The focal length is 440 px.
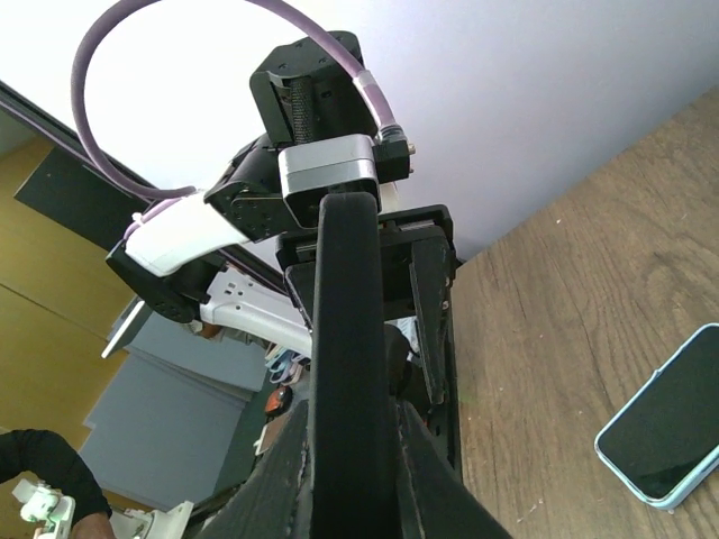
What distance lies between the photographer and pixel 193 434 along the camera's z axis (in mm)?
3443

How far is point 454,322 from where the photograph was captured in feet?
2.24

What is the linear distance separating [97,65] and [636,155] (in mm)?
795

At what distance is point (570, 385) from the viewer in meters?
0.46

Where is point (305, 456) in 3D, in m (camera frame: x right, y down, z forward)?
(-0.008, 0.028, 0.066)

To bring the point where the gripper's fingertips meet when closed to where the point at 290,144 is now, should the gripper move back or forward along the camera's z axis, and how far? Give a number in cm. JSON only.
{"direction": "forward", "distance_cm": 20.0}

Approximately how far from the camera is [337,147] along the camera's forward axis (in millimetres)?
192

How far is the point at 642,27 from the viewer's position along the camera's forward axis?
56.9 cm

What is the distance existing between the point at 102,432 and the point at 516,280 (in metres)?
3.48

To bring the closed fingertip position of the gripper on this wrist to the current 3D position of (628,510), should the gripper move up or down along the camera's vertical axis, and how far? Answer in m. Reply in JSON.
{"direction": "down", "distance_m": 0.160}

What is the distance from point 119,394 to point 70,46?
3.23m

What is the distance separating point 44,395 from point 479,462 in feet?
11.82

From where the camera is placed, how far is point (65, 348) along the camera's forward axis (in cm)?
325.7

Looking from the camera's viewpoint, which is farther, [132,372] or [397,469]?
[132,372]

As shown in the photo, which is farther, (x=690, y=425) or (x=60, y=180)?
(x=60, y=180)

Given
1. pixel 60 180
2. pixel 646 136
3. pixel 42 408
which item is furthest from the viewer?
pixel 42 408

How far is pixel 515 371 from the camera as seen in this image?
1.731ft

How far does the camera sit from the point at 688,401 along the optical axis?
0.35 metres

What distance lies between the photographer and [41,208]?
890 mm

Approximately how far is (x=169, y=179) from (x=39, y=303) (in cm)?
322.0

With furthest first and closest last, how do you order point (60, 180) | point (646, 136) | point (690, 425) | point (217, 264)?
point (60, 180)
point (646, 136)
point (217, 264)
point (690, 425)

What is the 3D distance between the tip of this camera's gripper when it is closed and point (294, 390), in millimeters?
946

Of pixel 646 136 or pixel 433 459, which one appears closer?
pixel 433 459

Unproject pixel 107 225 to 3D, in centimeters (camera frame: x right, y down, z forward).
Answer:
(-54.7, -9.7, 95.1)

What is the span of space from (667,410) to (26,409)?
3812mm

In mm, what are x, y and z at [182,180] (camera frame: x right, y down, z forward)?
(-317, -162, 791)

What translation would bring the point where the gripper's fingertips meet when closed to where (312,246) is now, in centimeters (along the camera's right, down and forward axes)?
(-2.7, -4.7, 15.4)
